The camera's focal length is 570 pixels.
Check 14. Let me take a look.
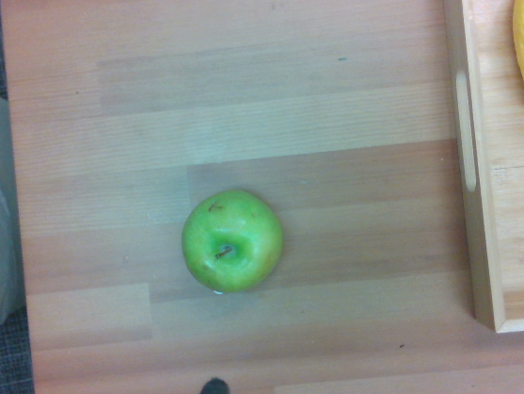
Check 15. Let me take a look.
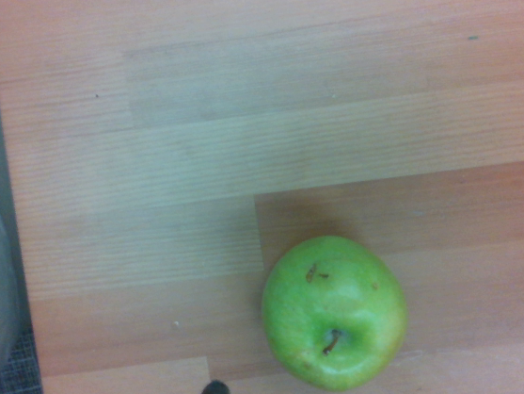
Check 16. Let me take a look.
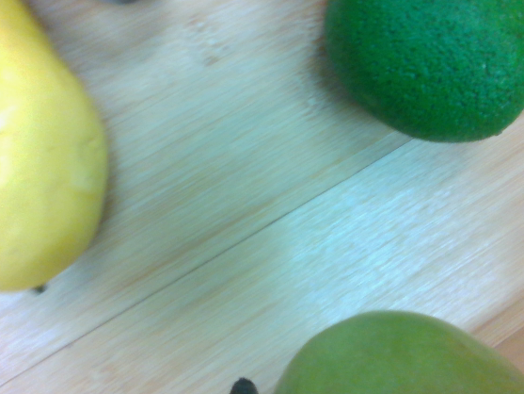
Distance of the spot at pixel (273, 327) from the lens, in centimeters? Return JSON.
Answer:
{"result_cm": 22.2}
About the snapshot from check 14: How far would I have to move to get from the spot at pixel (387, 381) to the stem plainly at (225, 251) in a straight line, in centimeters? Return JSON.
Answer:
{"result_cm": 15.0}
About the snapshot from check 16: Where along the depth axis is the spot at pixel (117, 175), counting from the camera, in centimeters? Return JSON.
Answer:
{"result_cm": 20.0}
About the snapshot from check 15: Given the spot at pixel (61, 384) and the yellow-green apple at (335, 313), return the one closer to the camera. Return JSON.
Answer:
{"result": "yellow-green apple at (335, 313)"}
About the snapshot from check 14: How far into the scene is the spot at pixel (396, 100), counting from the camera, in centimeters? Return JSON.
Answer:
{"result_cm": 40.8}
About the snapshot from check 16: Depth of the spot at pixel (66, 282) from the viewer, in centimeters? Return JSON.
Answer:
{"result_cm": 20.1}
